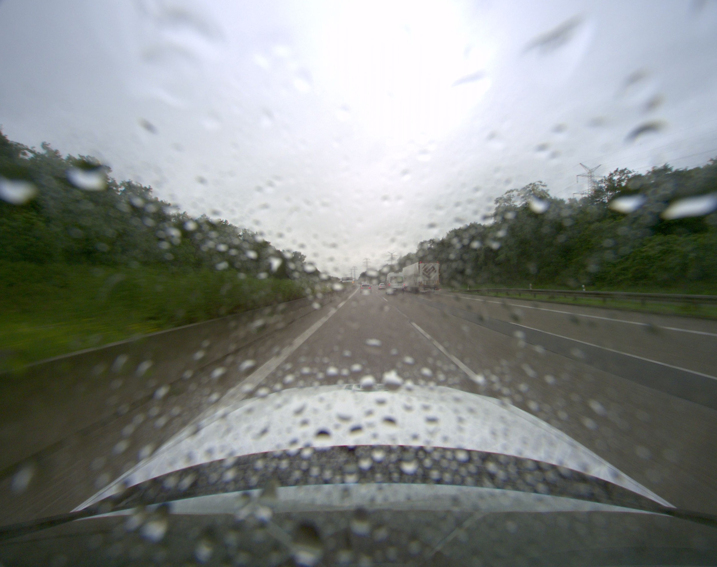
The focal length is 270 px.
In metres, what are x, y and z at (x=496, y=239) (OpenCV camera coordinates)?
(24.15, -7.56, 48.52)

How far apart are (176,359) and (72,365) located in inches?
62.5

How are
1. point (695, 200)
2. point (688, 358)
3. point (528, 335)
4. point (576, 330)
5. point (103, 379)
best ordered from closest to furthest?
point (103, 379) < point (688, 358) < point (528, 335) < point (576, 330) < point (695, 200)

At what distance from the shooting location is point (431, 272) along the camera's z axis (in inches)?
1252

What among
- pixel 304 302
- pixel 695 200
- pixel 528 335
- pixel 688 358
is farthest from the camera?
pixel 695 200

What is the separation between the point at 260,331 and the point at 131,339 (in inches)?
151

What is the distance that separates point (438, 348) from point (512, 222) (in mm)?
46453

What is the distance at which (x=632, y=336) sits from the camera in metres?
7.10

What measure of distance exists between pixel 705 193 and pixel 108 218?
8091 cm

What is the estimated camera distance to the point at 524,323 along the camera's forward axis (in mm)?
9533

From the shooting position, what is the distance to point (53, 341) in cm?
291

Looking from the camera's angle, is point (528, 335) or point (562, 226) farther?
point (562, 226)

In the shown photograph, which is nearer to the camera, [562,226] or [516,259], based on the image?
[562,226]

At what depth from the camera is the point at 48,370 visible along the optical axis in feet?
8.61

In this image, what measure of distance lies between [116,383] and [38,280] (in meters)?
32.1

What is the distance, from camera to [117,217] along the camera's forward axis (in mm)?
38605

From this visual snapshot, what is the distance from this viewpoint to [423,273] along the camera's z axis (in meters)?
31.9

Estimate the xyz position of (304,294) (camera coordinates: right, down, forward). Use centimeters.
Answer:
(-290, 60, 1326)

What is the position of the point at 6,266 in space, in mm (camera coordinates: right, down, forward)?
(-29351, -1218, 22044)

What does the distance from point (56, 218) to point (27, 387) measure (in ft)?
144

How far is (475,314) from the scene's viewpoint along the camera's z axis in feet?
40.2

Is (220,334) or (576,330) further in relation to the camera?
(576,330)

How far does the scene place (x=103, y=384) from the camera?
3168mm
